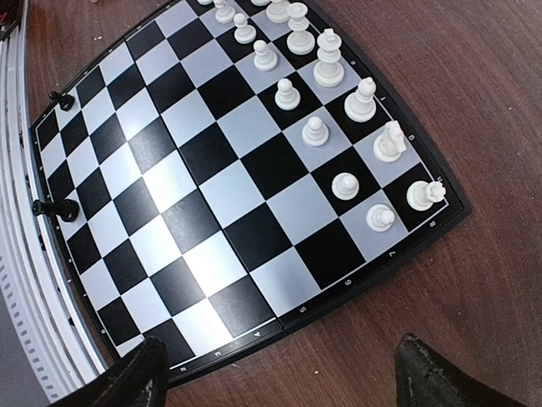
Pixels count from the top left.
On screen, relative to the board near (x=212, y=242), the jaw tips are lower.
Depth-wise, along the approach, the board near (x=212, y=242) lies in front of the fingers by 0.088 m.
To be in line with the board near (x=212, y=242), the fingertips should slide 0.041 m left.
